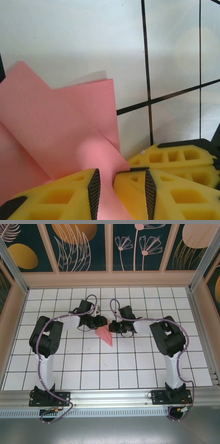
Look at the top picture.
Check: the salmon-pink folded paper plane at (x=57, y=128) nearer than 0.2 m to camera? Yes
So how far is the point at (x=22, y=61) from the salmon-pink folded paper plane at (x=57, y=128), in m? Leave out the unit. 0.036
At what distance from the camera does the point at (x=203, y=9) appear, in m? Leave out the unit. 0.197
